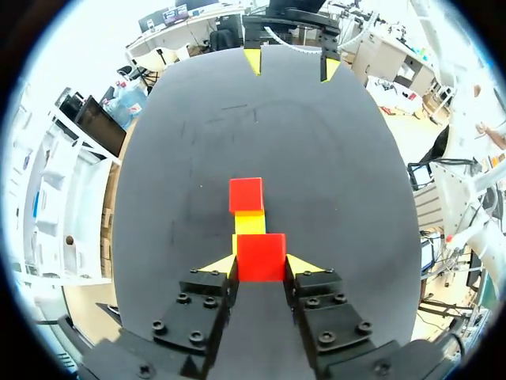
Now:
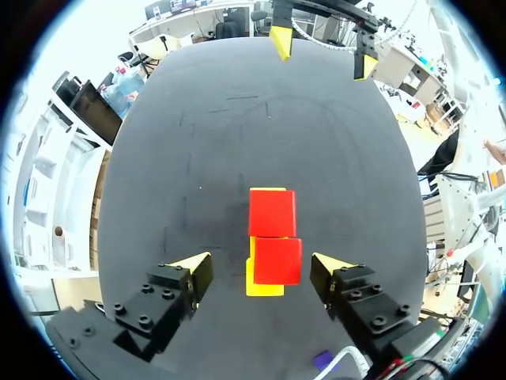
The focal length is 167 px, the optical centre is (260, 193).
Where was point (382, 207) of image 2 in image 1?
[366, 197]
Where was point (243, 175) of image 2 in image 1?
[237, 174]
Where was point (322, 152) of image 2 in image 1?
[306, 150]
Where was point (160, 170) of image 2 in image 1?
[167, 175]
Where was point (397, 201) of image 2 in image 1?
[382, 190]
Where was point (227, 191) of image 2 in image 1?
[224, 190]
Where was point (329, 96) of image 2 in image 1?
[313, 99]
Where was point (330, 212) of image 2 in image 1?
[315, 203]
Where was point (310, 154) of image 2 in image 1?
[295, 153]
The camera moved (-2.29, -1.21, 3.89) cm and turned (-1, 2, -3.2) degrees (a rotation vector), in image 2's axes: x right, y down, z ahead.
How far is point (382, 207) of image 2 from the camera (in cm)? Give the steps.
Same point in image 1: (366, 197)
Lens distortion: too large to triangulate
Estimated depth ≈ 23.0 cm
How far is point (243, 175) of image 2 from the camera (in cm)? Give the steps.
Same point in image 1: (237, 174)
Lens distortion: small
Without the rotation = (237, 174) rotated by (1, -2, 3.2) degrees = (232, 170)
Disparity in x = 232 - 243 = -11 px
Pixels from centre = 232 - 260 = -28 px
Depth = (focal length · move right - pixels from centre · move ahead) / disparity = (167 · (-2.29) - (-28) · 3.89) / (-11) = (-382.43 - (-108.92)) / (-11) = -273.51 / (-11) = 24.9 cm
